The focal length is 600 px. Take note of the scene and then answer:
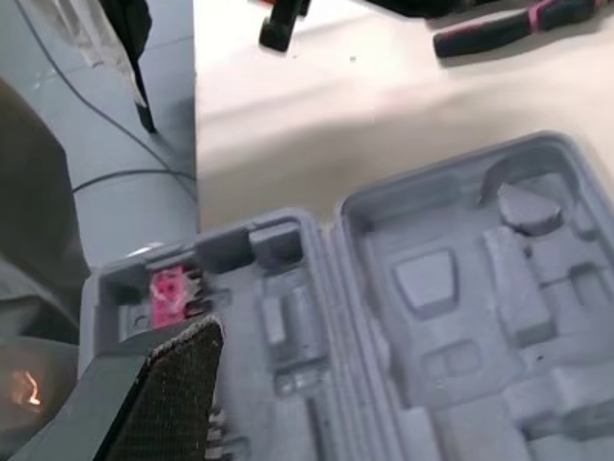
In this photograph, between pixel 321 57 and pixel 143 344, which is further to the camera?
pixel 321 57

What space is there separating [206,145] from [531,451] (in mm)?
259

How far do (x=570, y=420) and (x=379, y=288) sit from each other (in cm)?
10.0

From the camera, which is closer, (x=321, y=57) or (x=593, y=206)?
(x=593, y=206)

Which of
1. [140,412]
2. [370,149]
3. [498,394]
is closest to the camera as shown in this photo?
[140,412]

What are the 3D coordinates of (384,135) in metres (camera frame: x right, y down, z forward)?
(0.044, -0.053, 0.341)

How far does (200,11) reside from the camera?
0.473 meters

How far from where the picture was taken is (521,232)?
27.2 centimetres

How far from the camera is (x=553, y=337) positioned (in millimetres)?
234

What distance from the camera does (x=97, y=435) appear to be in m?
0.064

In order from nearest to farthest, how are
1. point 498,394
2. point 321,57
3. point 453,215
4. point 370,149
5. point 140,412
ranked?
point 140,412
point 498,394
point 453,215
point 370,149
point 321,57

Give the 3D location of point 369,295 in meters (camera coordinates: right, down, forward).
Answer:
(0.028, 0.029, 0.268)

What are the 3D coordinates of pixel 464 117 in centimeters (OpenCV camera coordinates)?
(8.7, -6.2, 33.2)

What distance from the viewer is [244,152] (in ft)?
1.200

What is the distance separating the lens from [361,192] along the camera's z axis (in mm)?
295

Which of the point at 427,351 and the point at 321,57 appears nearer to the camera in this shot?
the point at 427,351

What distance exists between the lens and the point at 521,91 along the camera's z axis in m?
0.332

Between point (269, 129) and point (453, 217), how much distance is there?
137 millimetres

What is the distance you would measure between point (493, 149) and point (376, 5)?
0.292ft

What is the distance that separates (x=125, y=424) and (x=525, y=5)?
0.381 meters

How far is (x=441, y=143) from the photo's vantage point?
325 millimetres

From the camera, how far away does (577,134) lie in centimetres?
30.2
